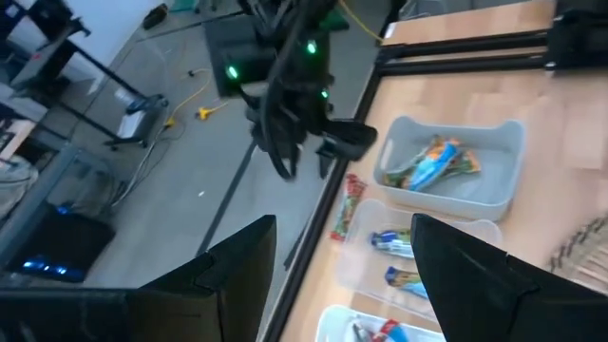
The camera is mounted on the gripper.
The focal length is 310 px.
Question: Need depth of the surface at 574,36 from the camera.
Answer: ~0.492 metres

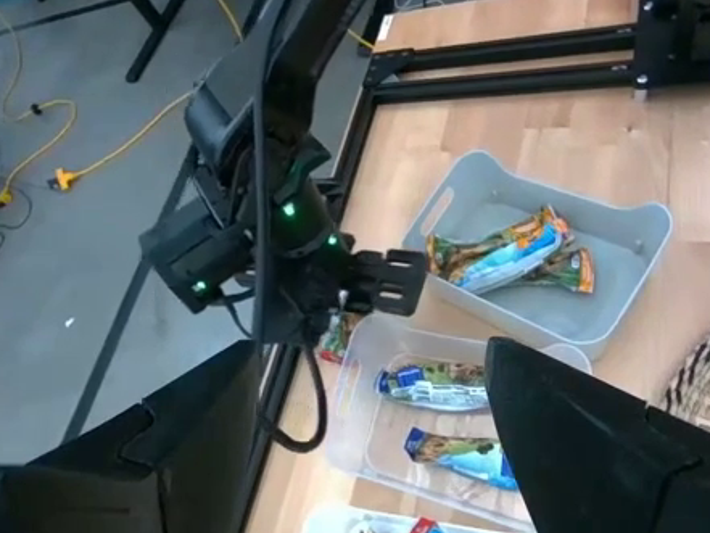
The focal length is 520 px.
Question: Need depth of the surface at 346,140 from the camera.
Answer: ~0.689 metres

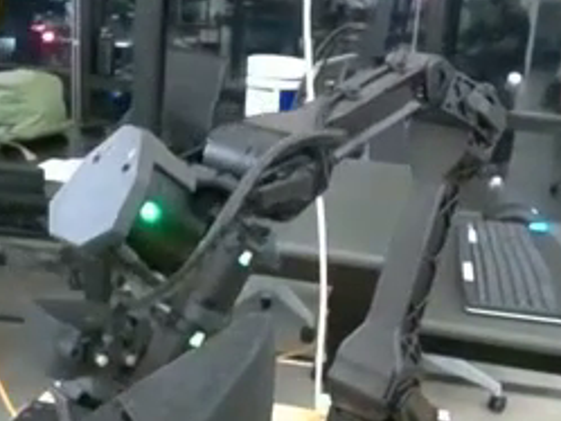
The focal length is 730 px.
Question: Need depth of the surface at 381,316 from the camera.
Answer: ~0.668 metres

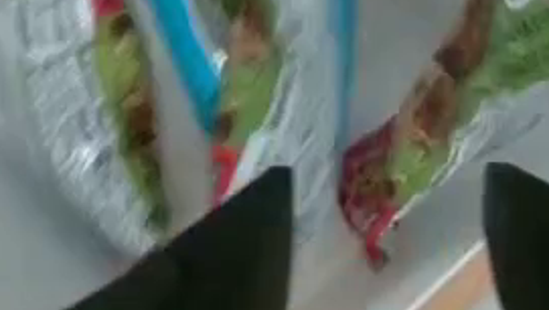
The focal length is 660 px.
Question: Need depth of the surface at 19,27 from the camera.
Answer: ~0.179 metres

